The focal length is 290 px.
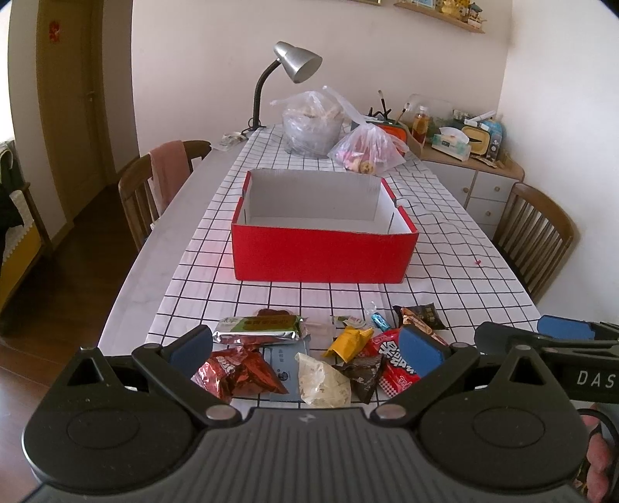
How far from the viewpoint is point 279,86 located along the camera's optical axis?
1.078 metres

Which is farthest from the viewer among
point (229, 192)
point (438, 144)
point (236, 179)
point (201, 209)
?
point (438, 144)

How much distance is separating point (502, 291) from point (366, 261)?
300 millimetres

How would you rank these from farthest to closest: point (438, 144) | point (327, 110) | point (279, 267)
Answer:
1. point (438, 144)
2. point (327, 110)
3. point (279, 267)

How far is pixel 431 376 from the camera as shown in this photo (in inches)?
2.83

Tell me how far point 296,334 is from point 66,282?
5.966 feet

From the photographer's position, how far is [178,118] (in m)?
1.119

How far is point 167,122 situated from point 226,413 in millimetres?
1403

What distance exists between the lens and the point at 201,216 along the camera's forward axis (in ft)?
1.936

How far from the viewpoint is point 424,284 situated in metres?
0.473

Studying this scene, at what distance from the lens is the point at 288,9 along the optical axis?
863 millimetres

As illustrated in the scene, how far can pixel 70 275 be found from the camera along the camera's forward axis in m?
1.400

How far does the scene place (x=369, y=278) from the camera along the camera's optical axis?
1.499 ft

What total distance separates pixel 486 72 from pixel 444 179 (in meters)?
0.700

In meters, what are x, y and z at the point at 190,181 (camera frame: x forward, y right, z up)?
(0.730, -0.317, 0.210)

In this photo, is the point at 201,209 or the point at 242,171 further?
the point at 242,171

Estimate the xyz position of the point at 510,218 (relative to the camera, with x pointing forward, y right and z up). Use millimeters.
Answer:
(1094, 946, 185)

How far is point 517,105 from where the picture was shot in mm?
980

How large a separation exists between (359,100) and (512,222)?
89.7 cm

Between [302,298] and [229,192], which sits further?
[229,192]

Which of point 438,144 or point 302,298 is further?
point 438,144

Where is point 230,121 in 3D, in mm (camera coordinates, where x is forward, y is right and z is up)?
(1154, -338, 604)

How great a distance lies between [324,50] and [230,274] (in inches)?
41.73
